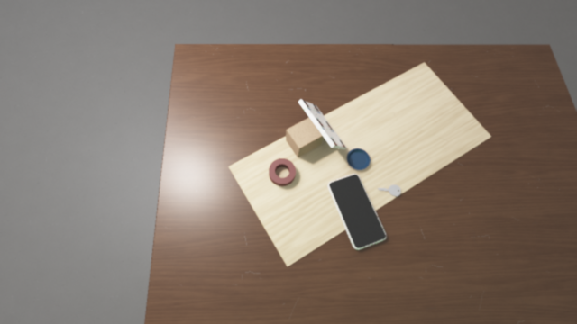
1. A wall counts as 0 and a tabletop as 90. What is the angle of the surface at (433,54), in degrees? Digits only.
90
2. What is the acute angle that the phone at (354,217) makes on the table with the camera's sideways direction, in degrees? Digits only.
70
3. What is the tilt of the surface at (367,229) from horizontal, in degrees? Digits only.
0
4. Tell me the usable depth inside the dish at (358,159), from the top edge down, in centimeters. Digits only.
0.6
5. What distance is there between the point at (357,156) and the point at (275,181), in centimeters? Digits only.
20.0
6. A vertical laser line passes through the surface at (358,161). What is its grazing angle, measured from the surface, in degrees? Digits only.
89
